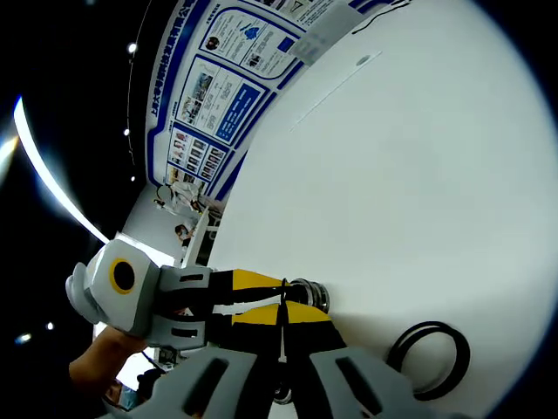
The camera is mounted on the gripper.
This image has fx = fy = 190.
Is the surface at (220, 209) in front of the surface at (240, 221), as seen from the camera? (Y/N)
N
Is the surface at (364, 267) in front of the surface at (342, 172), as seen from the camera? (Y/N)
Y
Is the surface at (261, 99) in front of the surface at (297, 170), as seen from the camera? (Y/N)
N
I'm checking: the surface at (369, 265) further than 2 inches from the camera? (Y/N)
Y
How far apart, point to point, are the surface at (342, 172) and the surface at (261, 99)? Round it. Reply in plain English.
The distance is about 89 inches.
